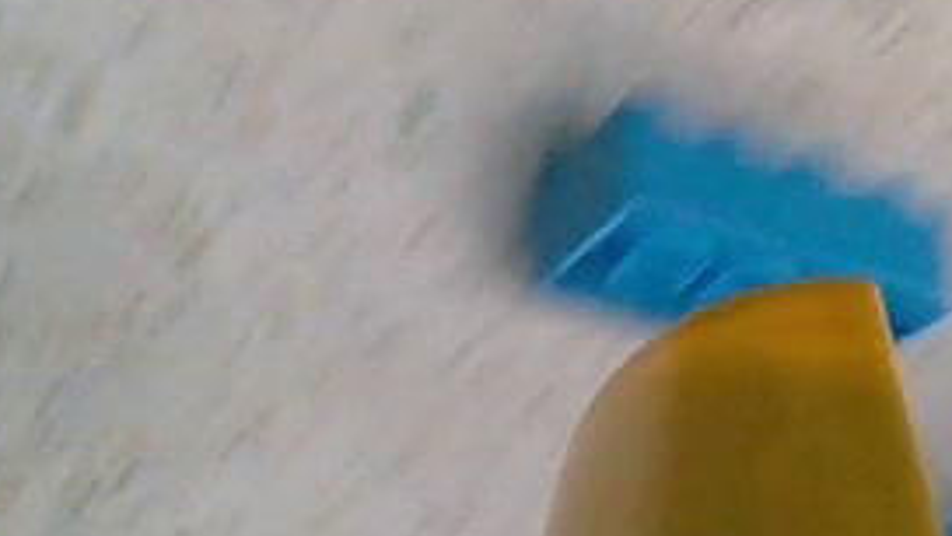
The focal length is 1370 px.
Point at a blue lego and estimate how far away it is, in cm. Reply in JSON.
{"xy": [659, 218], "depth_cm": 19.8}
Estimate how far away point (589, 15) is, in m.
0.22
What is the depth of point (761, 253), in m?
0.21
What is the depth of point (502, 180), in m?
0.22
